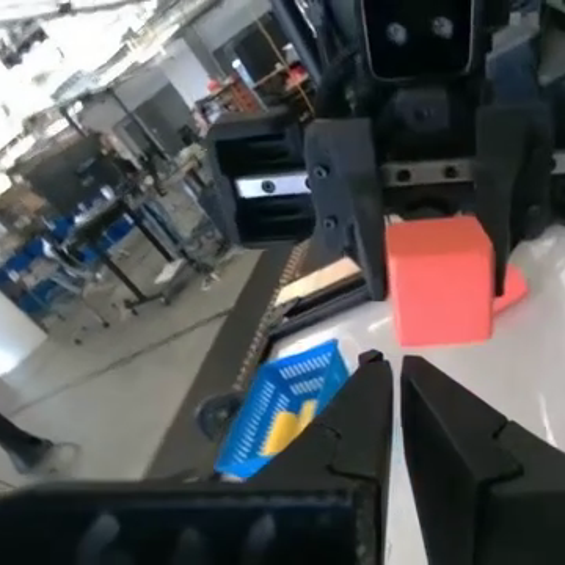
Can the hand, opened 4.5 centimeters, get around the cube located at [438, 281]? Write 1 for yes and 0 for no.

1

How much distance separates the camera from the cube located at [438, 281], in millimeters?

The depth is 146 millimeters.

